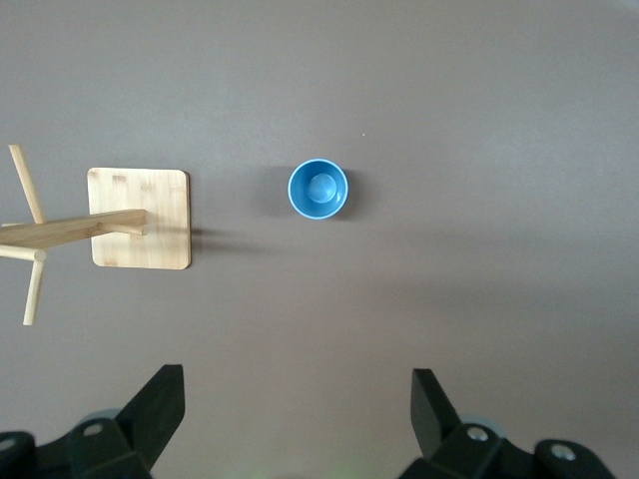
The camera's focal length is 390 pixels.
**From this vantage point, how far off is the point at x=360, y=60?
A: 192 millimeters B: 572 millimeters C: 276 millimeters D: 398 millimeters**
B

**Straight-line distance, the point at x=360, y=60 to the point at x=467, y=113?
A: 179 millimeters B: 127 millimeters**
A

**What is the depth value of the point at x=527, y=244?
A: 207 millimeters B: 610 millimeters C: 120 millimeters D: 355 millimeters**
B

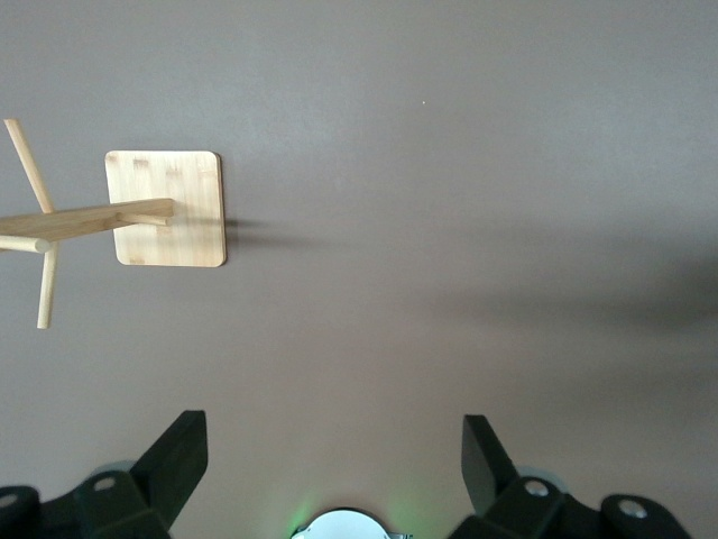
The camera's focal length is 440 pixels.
**From this vantage point, how far off is the point at x=506, y=186?
A: 1613 millimeters B: 569 millimeters C: 338 millimeters D: 958 millimeters**
B

**Straight-line distance, the point at x=305, y=455 to the point at x=274, y=284?
A: 576 millimeters B: 136 millimeters C: 280 millimeters D: 1187 millimeters**
C

**What is the depth value of the point at x=173, y=197?
A: 592 millimeters B: 2513 millimeters C: 959 millimeters D: 1553 millimeters**
A

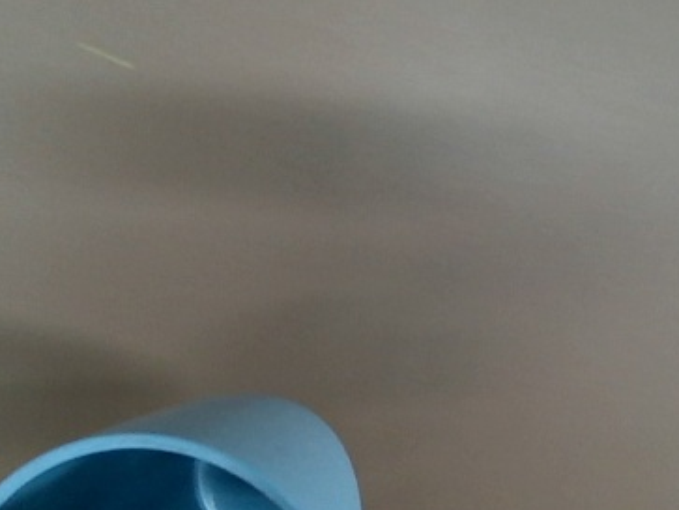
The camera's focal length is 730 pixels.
**From this vantage point, how far off is the point at x=474, y=411?
A: 330 millimeters B: 187 millimeters**
A

**Straight-line distance, the point at x=474, y=411 to the point at x=554, y=176?
A: 56 millimeters B: 113 millimeters C: 79 millimeters**
B

**What is the depth value of the point at x=547, y=443?
A: 182 millimeters B: 350 millimeters C: 49 millimeters D: 95 millimeters**
B

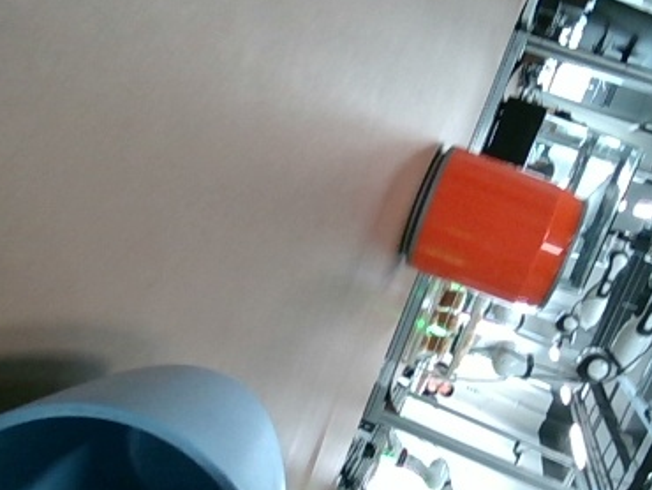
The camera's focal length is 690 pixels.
**From this vantage point, how far off is the point at x=314, y=203?
A: 222 millimeters B: 406 millimeters C: 741 millimeters**
B

**Straight-line distance, the point at x=200, y=242 to the point at x=25, y=150?
A: 216 millimeters B: 116 millimeters**
B

**What is the depth value of the point at x=200, y=242?
A: 131 millimeters B: 261 millimeters**
B

